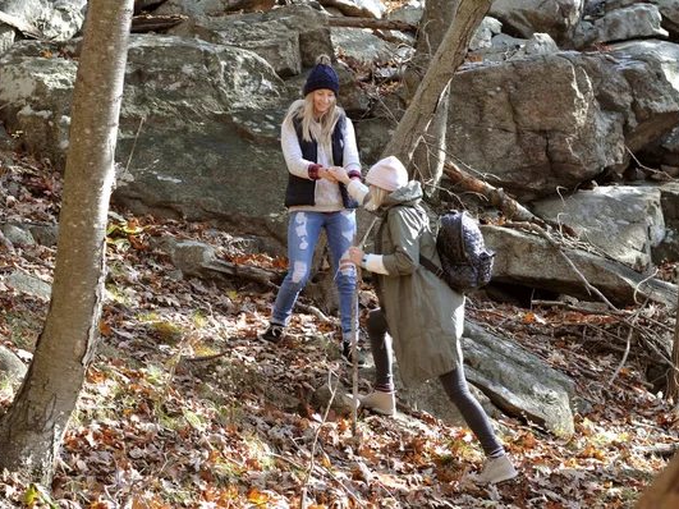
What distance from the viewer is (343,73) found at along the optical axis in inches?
469

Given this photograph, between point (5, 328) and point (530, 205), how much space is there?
837 centimetres

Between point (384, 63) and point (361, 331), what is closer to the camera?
point (361, 331)

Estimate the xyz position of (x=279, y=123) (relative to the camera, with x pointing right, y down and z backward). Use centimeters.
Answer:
(-75, -164, -1092)

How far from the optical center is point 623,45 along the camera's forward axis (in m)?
17.1

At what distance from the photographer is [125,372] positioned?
19.8ft

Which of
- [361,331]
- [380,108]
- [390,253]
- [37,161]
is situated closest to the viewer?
[390,253]

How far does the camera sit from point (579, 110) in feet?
40.9

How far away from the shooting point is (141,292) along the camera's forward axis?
7.91 metres

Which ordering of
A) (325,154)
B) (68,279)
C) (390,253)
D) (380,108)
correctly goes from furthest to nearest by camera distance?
(380,108) → (325,154) → (390,253) → (68,279)

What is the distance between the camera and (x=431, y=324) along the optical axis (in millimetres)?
5680

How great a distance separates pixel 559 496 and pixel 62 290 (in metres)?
3.80

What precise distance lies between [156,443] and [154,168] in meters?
5.22

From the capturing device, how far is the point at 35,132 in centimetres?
1014

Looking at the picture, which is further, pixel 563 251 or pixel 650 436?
pixel 563 251

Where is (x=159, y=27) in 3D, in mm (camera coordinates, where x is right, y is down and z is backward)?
(-2632, -3314, -12709)

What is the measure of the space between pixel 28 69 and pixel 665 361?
8.10m

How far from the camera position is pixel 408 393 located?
24.0 ft

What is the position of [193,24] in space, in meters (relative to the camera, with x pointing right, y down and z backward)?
(-2.08, -3.27, -12.42)

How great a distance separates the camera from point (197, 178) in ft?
33.0

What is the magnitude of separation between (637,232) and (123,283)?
25.1 feet

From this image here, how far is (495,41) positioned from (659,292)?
284 inches

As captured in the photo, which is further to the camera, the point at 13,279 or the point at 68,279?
the point at 13,279
